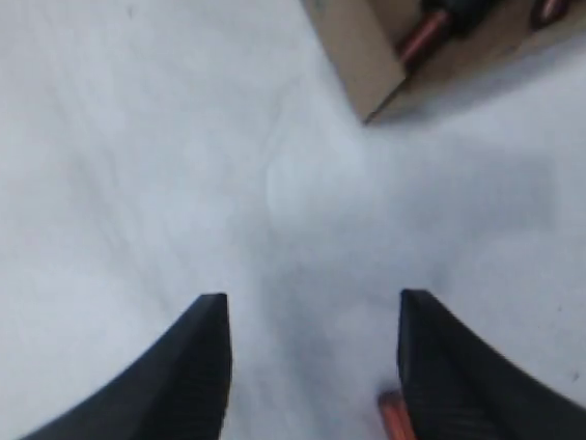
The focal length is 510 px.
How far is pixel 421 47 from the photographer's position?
0.17 m

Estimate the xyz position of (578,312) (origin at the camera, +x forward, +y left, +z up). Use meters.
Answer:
(0.169, -0.093, -0.030)

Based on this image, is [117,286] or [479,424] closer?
[479,424]

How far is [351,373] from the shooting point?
0.17 meters

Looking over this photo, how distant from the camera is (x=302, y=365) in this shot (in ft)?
0.54

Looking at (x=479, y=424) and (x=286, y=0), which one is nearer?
(x=479, y=424)

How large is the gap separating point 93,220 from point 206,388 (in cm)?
8.6

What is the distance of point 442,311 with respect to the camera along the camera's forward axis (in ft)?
0.34

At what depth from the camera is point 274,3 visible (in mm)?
168

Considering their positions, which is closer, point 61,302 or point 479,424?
point 479,424

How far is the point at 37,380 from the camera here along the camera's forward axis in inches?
6.36

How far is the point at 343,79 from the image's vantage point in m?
0.17

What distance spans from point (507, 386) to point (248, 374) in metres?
0.10

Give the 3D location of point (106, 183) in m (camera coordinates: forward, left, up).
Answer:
(0.164, 0.059, 0.012)

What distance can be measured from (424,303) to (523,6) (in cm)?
12.4

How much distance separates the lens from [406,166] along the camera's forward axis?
16.8 centimetres

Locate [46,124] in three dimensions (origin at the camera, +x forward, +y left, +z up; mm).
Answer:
(164, 78, 31)

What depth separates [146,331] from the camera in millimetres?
163

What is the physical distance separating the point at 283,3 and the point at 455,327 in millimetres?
122

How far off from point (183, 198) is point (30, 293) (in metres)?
0.05

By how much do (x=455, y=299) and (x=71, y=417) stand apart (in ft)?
0.41
